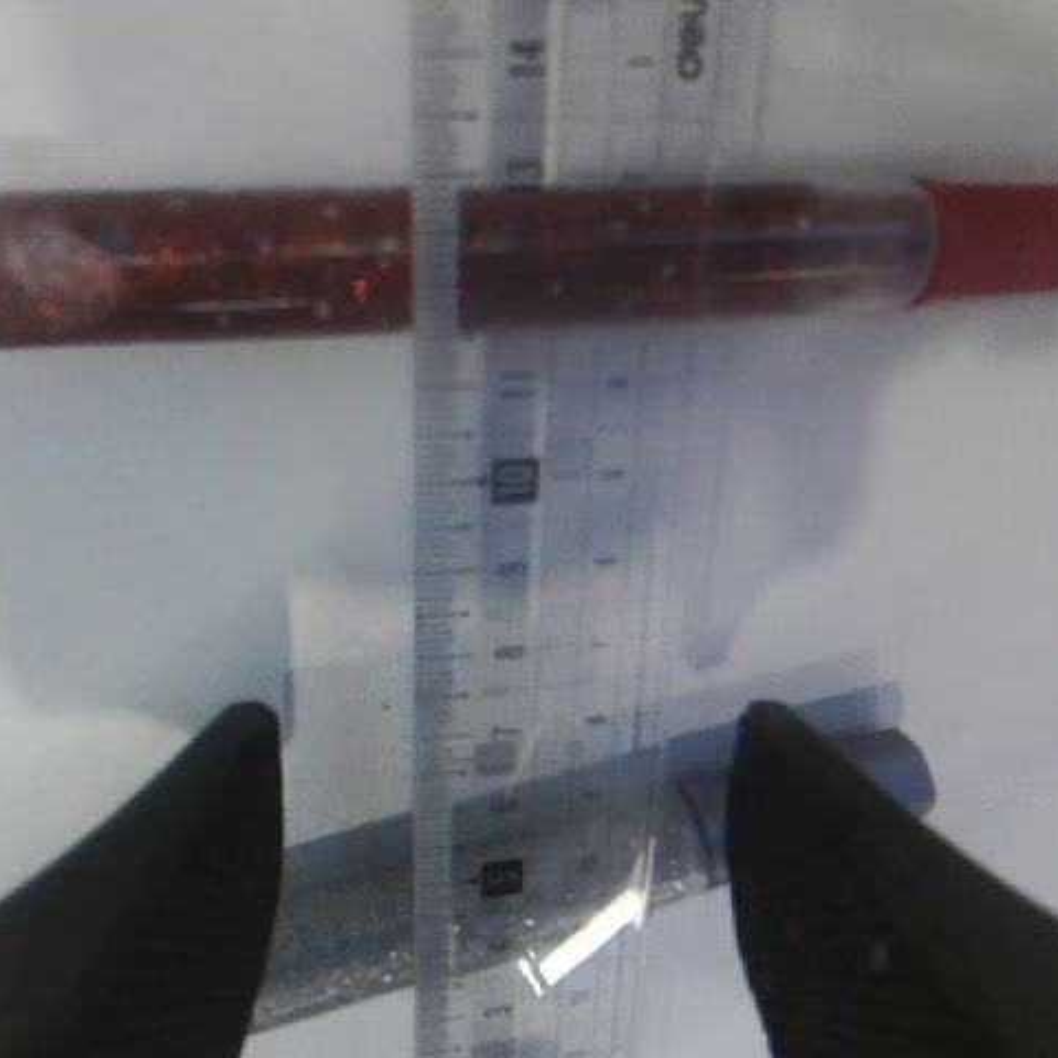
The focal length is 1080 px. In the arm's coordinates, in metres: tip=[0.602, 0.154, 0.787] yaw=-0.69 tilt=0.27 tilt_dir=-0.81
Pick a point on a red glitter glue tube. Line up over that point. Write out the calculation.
Red glitter glue tube: pixel (42, 265)
Going straight down, the gripper lands at: (474, 702)
Gap right in the image ≈ -0.041 m
Gap up in the image ≈ 0.057 m
Image right, in the arm's axes = (cos(yaw), sin(yaw)) = (cos(-0.69), sin(-0.69)) = (0.771, -0.637)
Image up, in the arm's axes = (-sin(yaw), cos(yaw)) = (0.637, 0.771)
Move = gap right * image right + gap up * image up = -0.041 * (0.771, -0.637) + 0.057 * (0.637, 0.771) = (0.005, 0.070) m
New position = tip + move = (0.602, 0.154) + (0.005, 0.070) = (0.607, 0.224) m
Distance to move = sqrt(0.005^2 + 0.070^2) = 0.070 m
Lined up before the move (within 0.02 m)? 0.070 >= 0.02, so no
